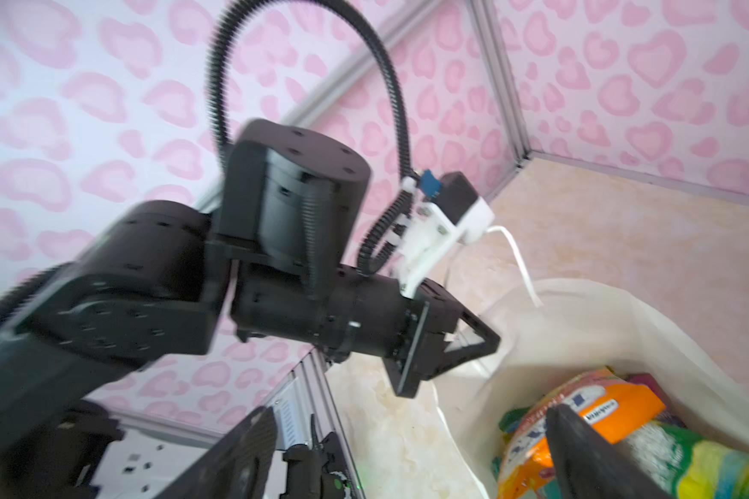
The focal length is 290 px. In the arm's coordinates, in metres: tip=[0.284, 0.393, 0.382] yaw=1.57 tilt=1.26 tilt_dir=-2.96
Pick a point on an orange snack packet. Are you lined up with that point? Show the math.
Orange snack packet: pixel (617, 405)
Going straight down, the gripper lands at: (527, 484)
Error right in the image: about 0.073 m
Error up in the image: about 0.033 m
Image right, in the arm's axes = (cos(yaw), sin(yaw)) = (cos(1.57), sin(1.57)) = (0.001, 1.000)
Image up, in the arm's axes = (-sin(yaw), cos(yaw)) = (-1.000, 0.001)
Move = error right * image right + error up * image up = 0.073 * (0.001, 1.000) + 0.033 * (-1.000, 0.001) = (-0.033, 0.073) m
Target = tip + move = (0.284, 0.393) + (-0.033, 0.073) = (0.251, 0.466) m
Distance to move = sqrt((-0.033)^2 + 0.073^2) = 0.080 m
Lined up (within 0.02 m)? 0.080 >= 0.02, so no
